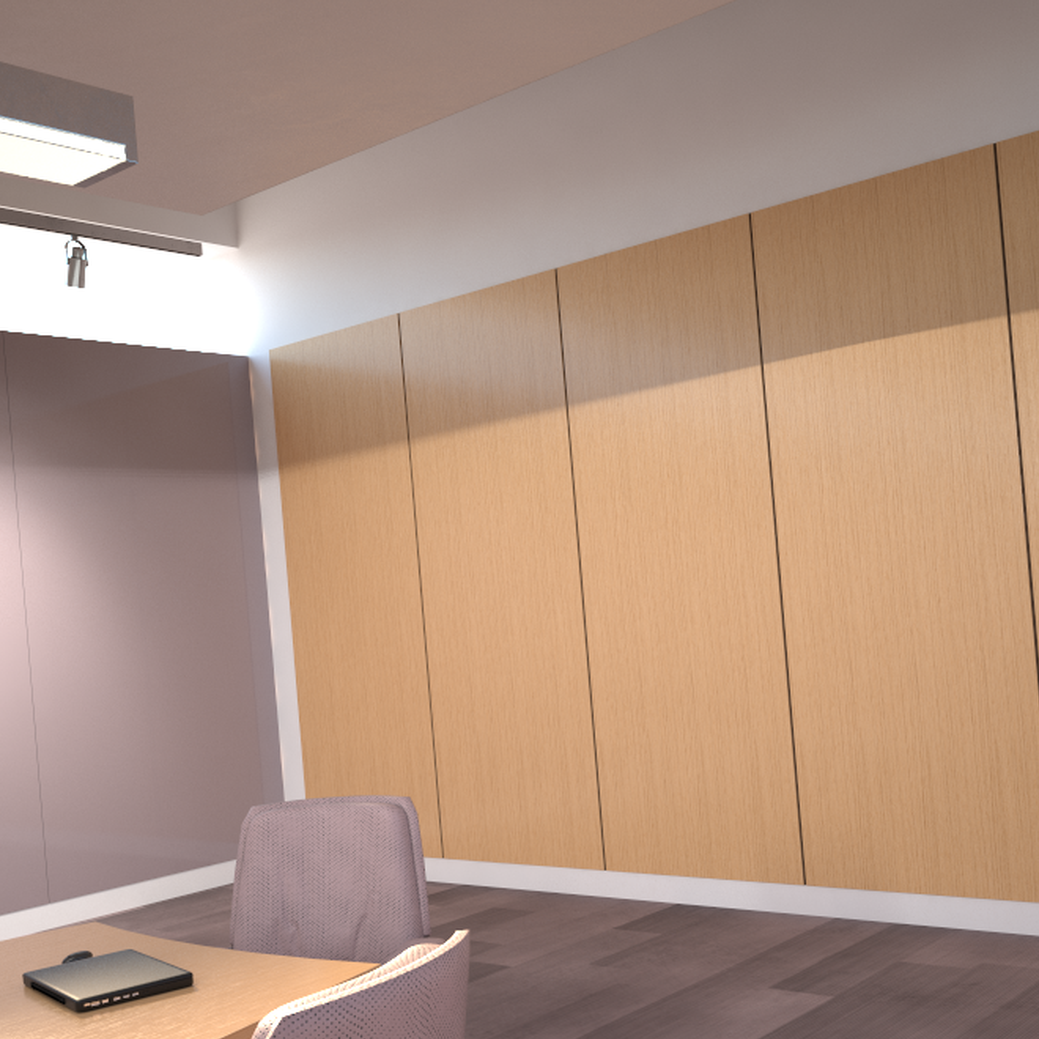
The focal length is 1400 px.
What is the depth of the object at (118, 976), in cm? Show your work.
Opposite edges: (23, 975), (192, 980)
Actual span: about 33.1 cm
Apparent span = sqrt((192 - 23)^2 + (980 - 975)^2) = 169 px
Depth = focal length * actual span / apparent span = 1400 * 33.1 / 169 = 274.2 cm
